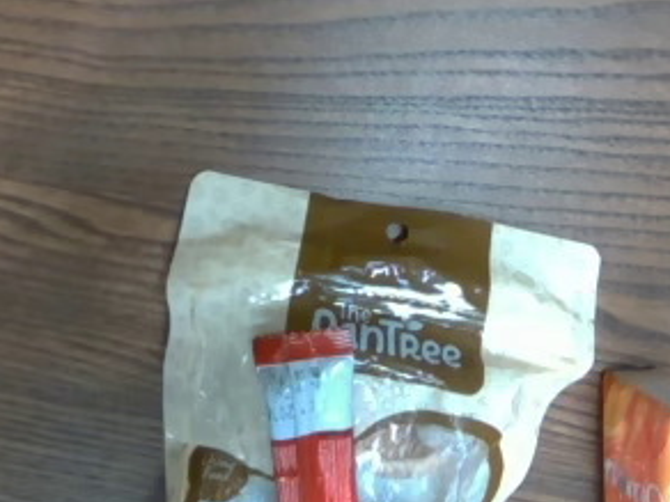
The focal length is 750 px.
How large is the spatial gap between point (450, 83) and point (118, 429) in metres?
0.18

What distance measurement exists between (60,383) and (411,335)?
13.3 cm

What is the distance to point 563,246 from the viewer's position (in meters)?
0.29

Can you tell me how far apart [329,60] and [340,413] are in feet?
0.41

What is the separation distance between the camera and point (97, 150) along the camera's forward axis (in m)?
0.27

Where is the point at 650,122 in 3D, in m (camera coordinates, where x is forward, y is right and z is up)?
(0.285, 0.118, 0.049)

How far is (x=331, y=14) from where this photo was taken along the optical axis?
27.1 centimetres

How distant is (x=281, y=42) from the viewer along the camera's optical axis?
0.27 meters

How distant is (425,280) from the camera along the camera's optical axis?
0.27 metres

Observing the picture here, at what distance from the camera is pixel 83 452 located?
0.927ft

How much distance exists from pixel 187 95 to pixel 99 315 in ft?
0.29

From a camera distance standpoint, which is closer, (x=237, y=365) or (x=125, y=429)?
(x=237, y=365)

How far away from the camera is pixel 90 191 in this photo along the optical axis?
0.890ft

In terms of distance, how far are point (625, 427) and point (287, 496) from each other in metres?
0.12

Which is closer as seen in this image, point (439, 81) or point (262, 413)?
point (262, 413)

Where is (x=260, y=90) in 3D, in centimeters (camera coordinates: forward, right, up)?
(27.2, -2.8, 5.9)

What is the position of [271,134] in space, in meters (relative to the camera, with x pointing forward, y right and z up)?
(0.274, -0.024, 0.044)

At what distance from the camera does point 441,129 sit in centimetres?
27.9

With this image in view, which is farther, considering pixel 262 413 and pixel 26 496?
pixel 26 496

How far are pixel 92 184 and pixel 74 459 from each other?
105 millimetres

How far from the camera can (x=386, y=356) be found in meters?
0.26
